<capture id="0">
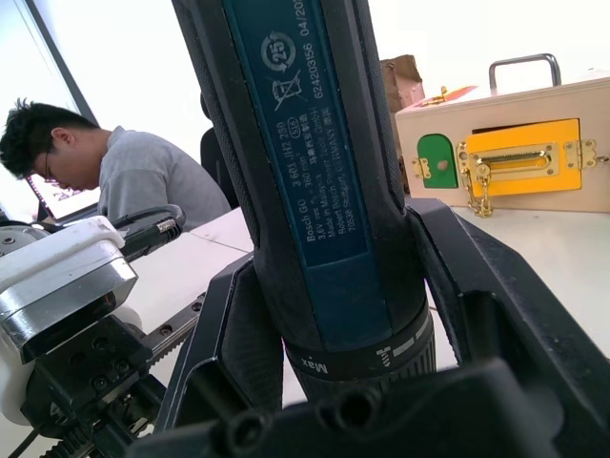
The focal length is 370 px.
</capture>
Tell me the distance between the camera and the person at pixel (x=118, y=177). 35.8 inches.
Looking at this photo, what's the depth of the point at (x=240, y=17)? 2.4 inches.
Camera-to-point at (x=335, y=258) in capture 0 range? 2.9 inches.
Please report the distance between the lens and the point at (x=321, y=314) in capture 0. 3.0 inches.
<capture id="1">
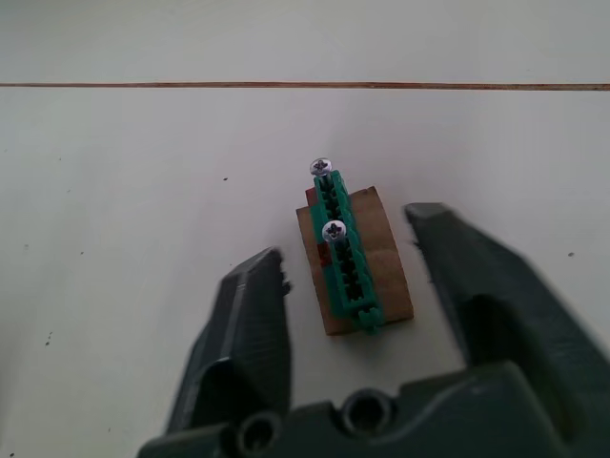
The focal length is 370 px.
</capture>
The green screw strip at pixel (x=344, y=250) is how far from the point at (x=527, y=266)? 1.6 inches.
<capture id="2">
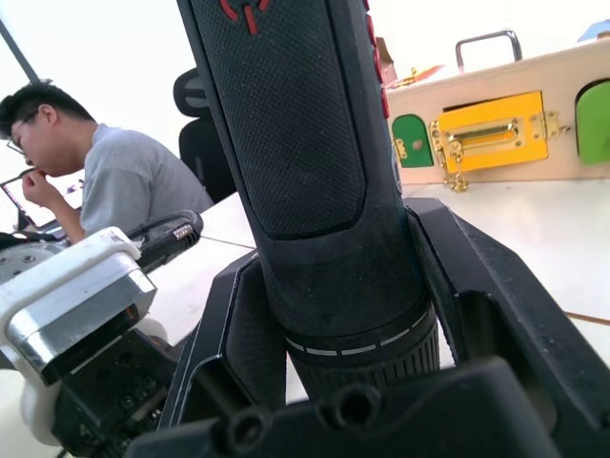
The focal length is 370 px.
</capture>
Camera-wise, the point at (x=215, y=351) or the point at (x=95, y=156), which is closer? The point at (x=215, y=351).
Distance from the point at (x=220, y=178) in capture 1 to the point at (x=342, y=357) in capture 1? 3.1 inches.
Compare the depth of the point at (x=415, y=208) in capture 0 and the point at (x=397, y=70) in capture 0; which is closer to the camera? The point at (x=415, y=208) in capture 0.
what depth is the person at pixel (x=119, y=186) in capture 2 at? 35.2 inches.
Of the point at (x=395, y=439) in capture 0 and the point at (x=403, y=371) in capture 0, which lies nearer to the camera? The point at (x=395, y=439) in capture 0.
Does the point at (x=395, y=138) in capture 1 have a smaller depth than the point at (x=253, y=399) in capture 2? No.
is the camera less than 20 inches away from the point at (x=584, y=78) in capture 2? Yes.
